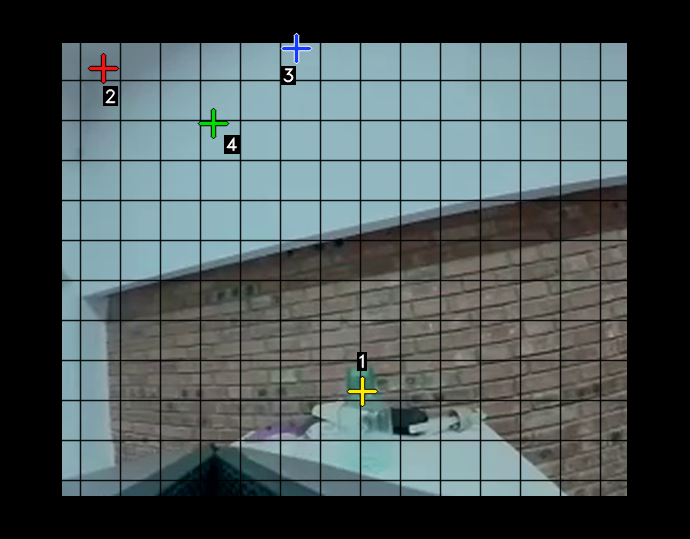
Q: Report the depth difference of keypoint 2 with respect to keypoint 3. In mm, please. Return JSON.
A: {"value_mm": 281}
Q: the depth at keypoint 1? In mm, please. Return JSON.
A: {"value_mm": 733}
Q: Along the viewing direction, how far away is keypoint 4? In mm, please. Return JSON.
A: {"value_mm": 1264}
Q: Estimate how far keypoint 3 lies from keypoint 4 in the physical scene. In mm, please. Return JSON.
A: {"value_mm": 534}
